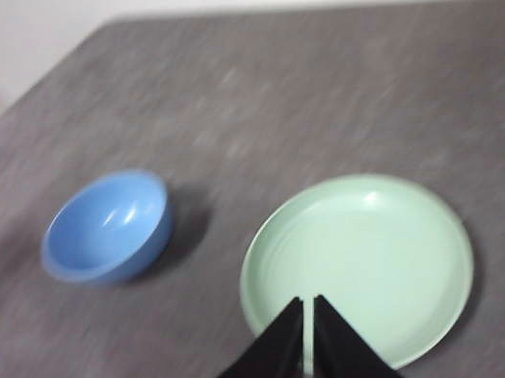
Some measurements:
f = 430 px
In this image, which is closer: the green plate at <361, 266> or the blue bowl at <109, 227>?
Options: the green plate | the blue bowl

the green plate

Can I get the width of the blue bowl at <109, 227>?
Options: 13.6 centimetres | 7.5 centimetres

13.6 centimetres

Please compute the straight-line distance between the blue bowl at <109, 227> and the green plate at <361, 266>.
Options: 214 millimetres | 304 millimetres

304 millimetres

